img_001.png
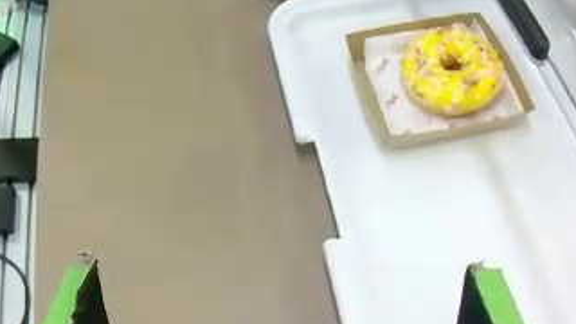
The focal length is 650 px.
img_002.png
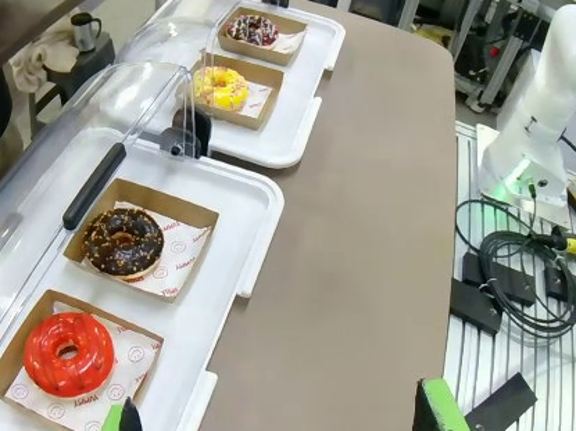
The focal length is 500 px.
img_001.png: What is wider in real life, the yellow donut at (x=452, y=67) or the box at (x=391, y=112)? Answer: box
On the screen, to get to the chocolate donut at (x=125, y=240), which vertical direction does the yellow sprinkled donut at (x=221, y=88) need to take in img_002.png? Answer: down
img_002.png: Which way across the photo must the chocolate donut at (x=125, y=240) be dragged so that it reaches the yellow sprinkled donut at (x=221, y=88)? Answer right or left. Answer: right
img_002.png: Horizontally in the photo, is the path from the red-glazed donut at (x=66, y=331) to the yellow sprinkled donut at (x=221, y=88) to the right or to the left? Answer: right
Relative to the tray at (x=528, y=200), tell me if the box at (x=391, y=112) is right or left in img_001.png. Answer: left
